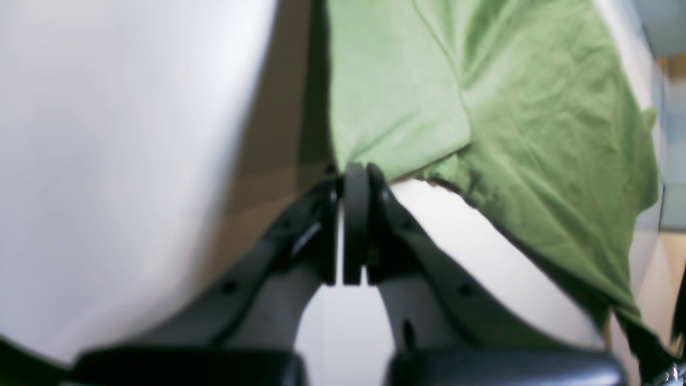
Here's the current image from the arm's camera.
**Quick sanity check: the spot at x=175, y=37 more than 70 millimetres out from the camera? Write 1 for yes and 0 for no.**
1

**How far apart, point to point, are the spot at x=73, y=123 and the spot at x=57, y=124? [millimetres] Don't use digits.**
six millimetres

**How much is the distance from the spot at x=322, y=333 to the spot at x=175, y=37? [millimetres] Don't use digits.**
one hundred eighty millimetres

**Is the spot at x=265, y=84 out past 74 millimetres from the camera? Write 1 for yes and 0 for no.**
1

**Compute the norm of the vector from the spot at x=286, y=15 to the spot at x=265, y=84. [millimetres] Don't use digits.**
forty-four millimetres

**How much more distant than the spot at x=57, y=124 is the spot at x=286, y=15? [millimetres] Don't use digits.**
forty-six millimetres

**Would you say the spot at x=322, y=333 or the spot at x=73, y=123 is farther from the camera?**
the spot at x=322, y=333

